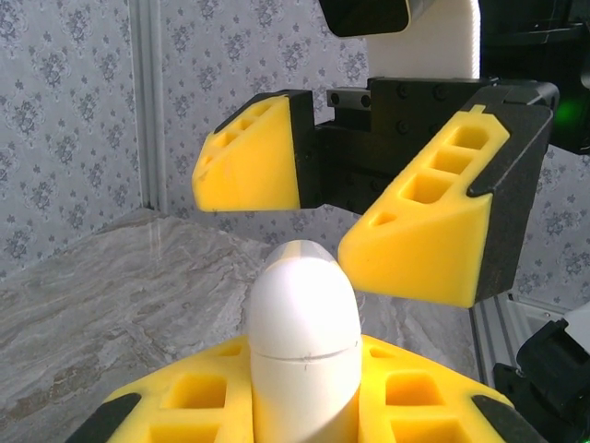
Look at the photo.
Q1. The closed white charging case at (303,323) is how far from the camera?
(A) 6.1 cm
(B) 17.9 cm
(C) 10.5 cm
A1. A

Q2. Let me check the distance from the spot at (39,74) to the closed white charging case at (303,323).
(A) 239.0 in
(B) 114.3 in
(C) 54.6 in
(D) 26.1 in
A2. D

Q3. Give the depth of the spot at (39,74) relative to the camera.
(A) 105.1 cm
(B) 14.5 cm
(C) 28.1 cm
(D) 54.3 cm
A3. D

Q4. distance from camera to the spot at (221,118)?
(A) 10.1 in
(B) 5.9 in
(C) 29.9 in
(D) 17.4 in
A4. C

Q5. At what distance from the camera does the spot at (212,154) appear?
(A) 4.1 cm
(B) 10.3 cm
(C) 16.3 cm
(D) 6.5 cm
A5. C

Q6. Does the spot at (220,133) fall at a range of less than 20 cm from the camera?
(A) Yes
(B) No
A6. A

